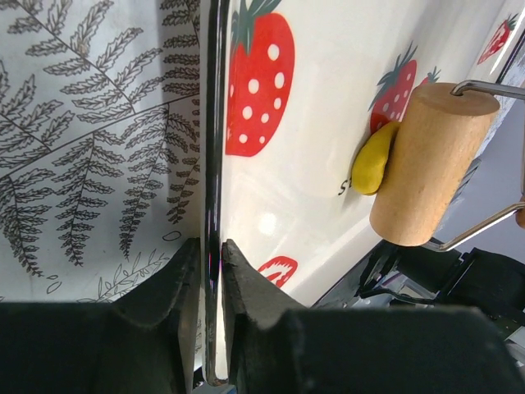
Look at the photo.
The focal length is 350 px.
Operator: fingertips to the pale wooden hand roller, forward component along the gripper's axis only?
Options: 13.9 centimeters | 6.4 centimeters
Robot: 6.4 centimeters
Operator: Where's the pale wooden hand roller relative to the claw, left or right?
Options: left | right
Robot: right
